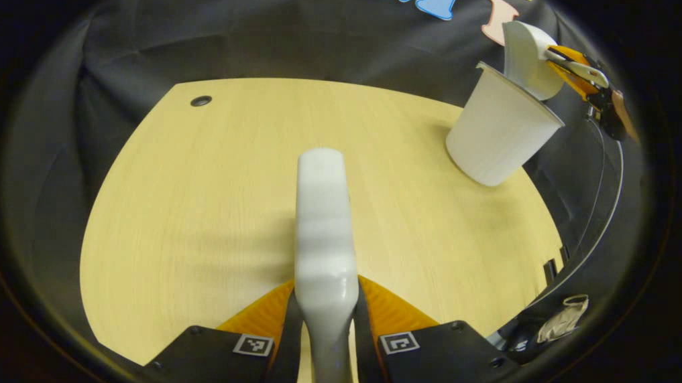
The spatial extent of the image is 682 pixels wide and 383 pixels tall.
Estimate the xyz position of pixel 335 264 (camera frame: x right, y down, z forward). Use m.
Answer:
(-0.003, 0.050, 0.124)

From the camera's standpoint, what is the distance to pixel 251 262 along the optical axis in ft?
0.91

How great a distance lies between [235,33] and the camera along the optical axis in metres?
0.43

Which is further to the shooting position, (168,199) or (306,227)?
(168,199)

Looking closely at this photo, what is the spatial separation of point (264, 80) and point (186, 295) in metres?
0.73

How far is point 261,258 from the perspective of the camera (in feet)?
0.93

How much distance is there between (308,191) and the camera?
0.495ft

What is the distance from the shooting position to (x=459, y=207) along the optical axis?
438 millimetres

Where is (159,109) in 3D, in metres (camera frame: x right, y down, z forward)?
(-0.548, -0.283, 0.433)

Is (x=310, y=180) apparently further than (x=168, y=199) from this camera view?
No

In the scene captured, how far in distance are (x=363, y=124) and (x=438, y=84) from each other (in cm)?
51.0

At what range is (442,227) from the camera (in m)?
0.39

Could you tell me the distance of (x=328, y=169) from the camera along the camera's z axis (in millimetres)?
161

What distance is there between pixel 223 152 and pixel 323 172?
331mm

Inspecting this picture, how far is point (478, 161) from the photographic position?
1.508ft

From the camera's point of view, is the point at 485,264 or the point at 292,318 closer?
the point at 292,318

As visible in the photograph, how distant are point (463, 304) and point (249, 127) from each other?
618 millimetres

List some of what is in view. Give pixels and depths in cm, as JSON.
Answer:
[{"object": "pale wood-grain desktop", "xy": [197, 207], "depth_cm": 30.4}, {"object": "white plastic broom handle", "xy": [324, 221], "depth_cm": 13.8}]
